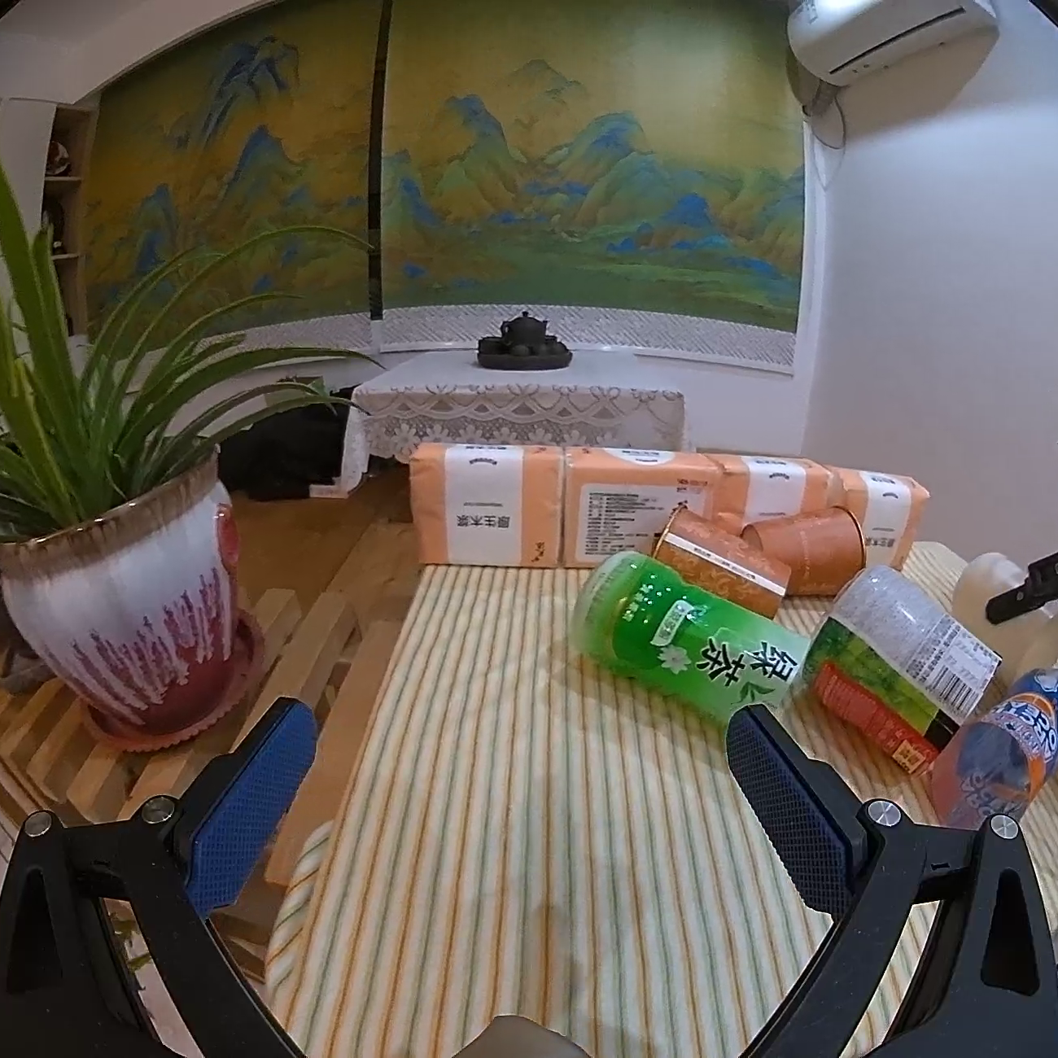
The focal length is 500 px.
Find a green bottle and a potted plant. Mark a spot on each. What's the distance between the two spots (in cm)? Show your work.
Green bottle: pixel (640, 618), depth ≈ 24.0 cm
Potted plant: pixel (111, 538), depth ≈ 16.5 cm
Gap in the image plane ≈ 24.1 cm
Depth gap = 24.0 - 16.5 = 7.5 cm
Distance = sqrt(gap in the image plane^2 + depth gap^2) = sqrt(24.1^2 + 7.5^2) = 25.2 cm
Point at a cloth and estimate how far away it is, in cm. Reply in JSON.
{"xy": [603, 402], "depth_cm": 98.1}
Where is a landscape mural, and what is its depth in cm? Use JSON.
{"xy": [576, 152], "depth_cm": 123.4}
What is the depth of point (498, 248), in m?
1.422
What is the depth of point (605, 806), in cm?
20.3
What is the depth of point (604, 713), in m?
0.254
